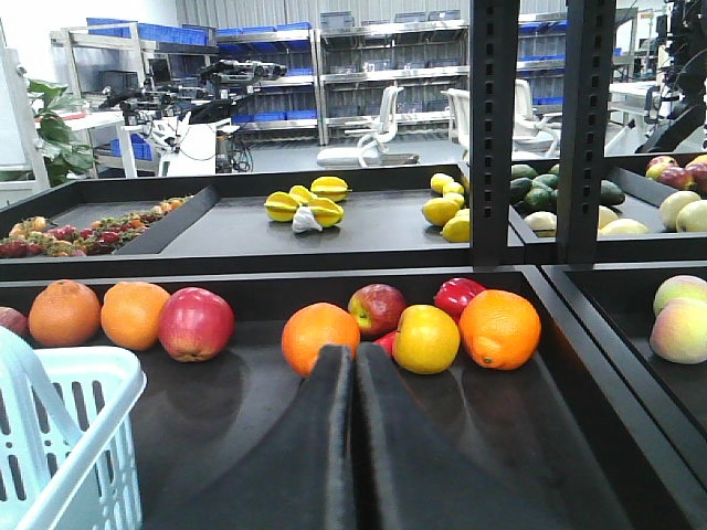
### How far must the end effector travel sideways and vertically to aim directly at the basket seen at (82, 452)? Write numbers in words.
Left by sixteen centimetres, then down by fifteen centimetres

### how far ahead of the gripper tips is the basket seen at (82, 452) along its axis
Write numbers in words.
Sixteen centimetres

